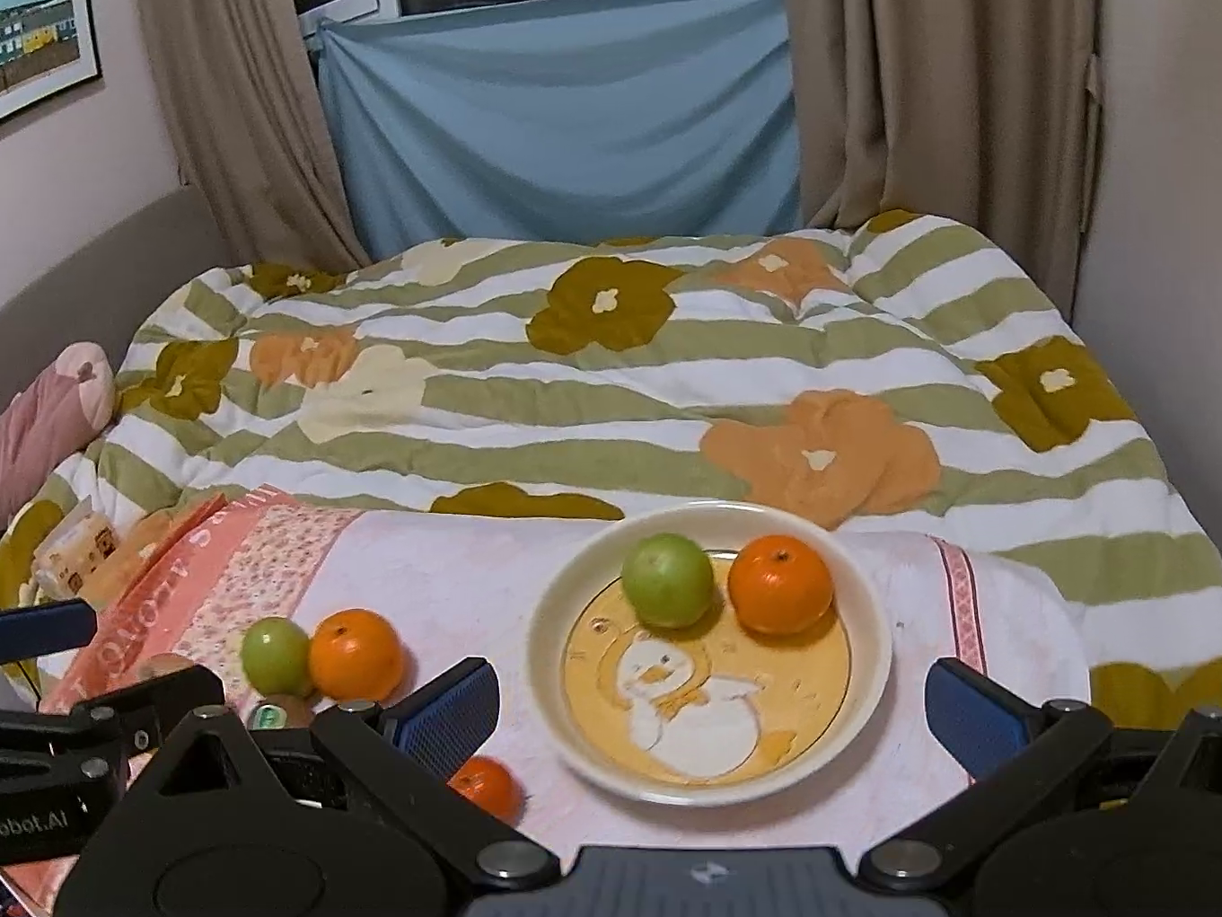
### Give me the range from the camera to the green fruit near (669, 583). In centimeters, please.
36.3 centimeters.

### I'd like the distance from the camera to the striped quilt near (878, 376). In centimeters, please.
84.3 centimeters.

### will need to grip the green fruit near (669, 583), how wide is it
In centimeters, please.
5.1 centimeters.

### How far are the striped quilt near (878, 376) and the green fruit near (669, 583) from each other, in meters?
0.579 meters.

